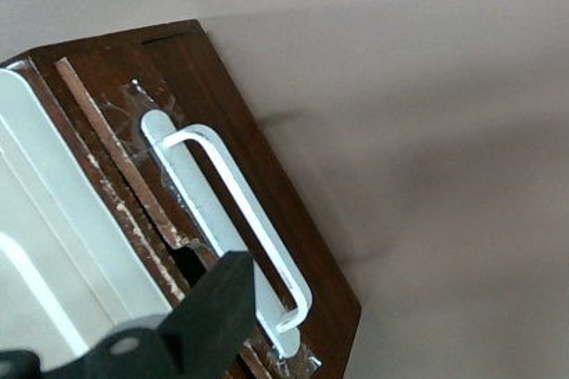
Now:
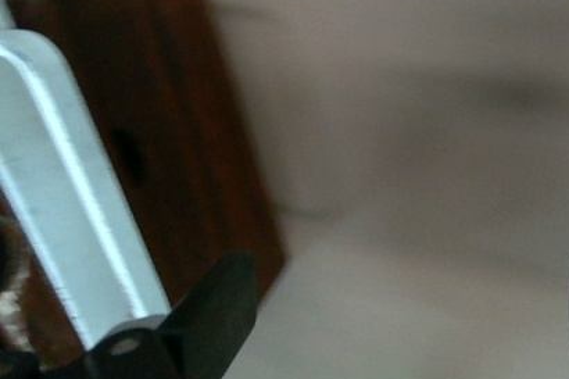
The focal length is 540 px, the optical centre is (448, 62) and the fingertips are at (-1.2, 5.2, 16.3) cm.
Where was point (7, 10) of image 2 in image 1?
[172, 123]
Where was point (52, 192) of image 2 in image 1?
[223, 228]
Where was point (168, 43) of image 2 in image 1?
[244, 145]
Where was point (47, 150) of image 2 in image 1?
[216, 202]
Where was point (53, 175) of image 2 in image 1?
[221, 217]
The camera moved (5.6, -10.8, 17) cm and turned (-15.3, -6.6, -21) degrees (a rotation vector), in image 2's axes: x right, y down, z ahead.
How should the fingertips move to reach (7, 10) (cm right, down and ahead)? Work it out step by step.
Match in image 1: (172, 123)
Lens distortion: small
Corrected for the turn = (172, 123) rotated by (15.3, 6.6, 21) degrees = (261, -109)
Parallax in x = 261 - 7 = 254 px
Pixels from centre = 261 - 448 = -187 px
Depth = (focal length × move right - pixels from centre × move ahead) / parallax = (540 × 5.6 - (-187) × 17) / 254 = (3024 - (-3179)) / 254 = 6203 / 254 = 24.4 cm
Right of the camera ≈ -20.1 cm
Down from the camera ≈ -2.4 cm
From the fingertips = (right, down, depth) - fingertips = (-20.1, -2.4, 24.4) - (-1.2, 5.2, 16.3) = (-18.9, -7.6, 8.1) cm
If I closed now, would that point be between the fingertips? no
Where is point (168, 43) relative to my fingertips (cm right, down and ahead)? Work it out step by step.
Match in image 1: (244, 145)
Lens distortion: small
Corrected for the turn = (244, 145) rotated by (15.3, 6.6, 21) degrees = (320, -63)
Parallax in x = 320 - 168 = 152 px
Pixels from centre = 320 - 448 = -128 px
Depth = (focal length × move right - pixels from centre × move ahead) / parallax = (540 × 5.6 - (-128) × 17) / 152 = (3024 - (-2176)) / 152 = 5200 / 152 = 34.2 cm
Right of the camera = (x - centre x) × depth / focal length = (168 - 448) × 34.2 / 540 = -17.7 cm
Down from the camera = (y - centre y) × depth / focal length = (43 - 62) × 34.2 / 540 = -1.2 cm
From the fingertips = (right, down, depth) - fingertips = (-17.7, -1.2, 34.2) - (-1.2, 5.2, 16.3) = (-16.5, -6.4, 17.9) cm
If I closed now, would that point be between the fingertips? no
